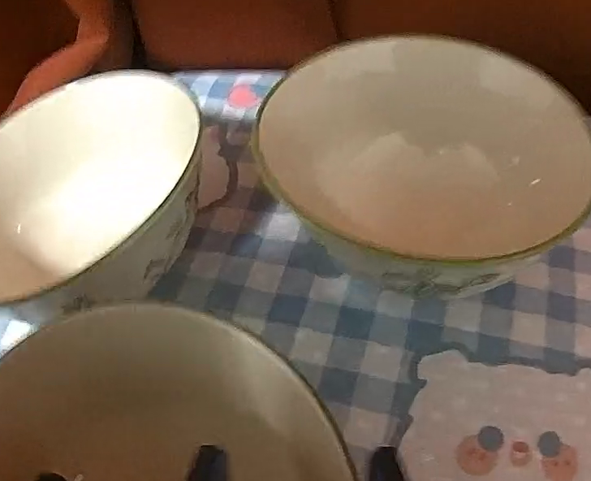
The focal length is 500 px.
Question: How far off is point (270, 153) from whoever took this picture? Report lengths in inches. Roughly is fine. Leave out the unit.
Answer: 7

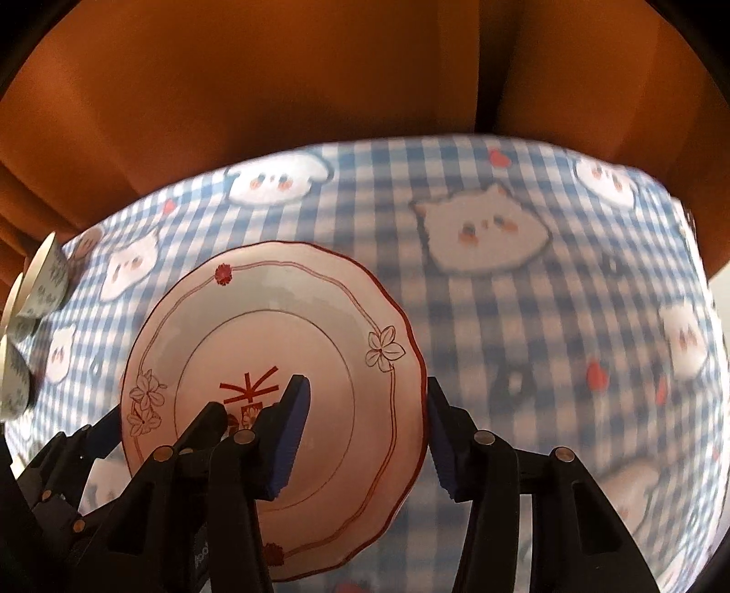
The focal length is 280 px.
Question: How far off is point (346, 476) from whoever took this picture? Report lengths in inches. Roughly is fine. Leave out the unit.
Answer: 4

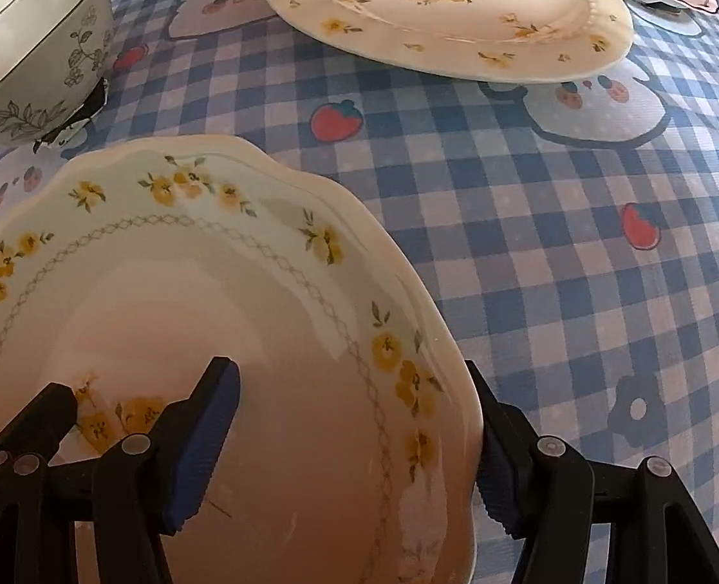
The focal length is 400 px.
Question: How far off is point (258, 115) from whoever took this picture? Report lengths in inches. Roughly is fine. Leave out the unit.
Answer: 6

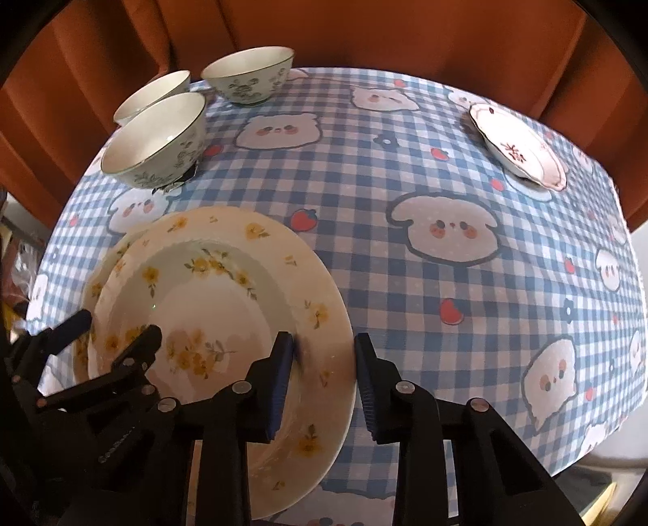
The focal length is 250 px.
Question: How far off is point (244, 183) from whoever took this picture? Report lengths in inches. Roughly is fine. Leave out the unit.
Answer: 9

